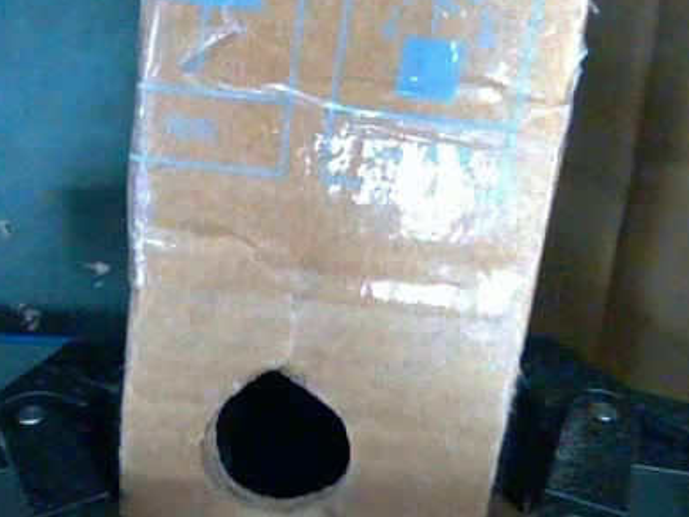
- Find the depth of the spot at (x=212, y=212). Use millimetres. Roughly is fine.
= 103
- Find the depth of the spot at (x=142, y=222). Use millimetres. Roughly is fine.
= 102
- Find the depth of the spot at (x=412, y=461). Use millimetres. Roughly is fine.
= 113
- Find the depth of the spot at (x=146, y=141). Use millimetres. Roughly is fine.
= 100
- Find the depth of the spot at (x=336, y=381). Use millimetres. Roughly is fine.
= 110
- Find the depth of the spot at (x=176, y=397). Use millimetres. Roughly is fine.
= 108
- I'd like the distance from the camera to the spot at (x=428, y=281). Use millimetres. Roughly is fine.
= 108
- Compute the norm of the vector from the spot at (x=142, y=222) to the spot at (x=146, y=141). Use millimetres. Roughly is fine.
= 11
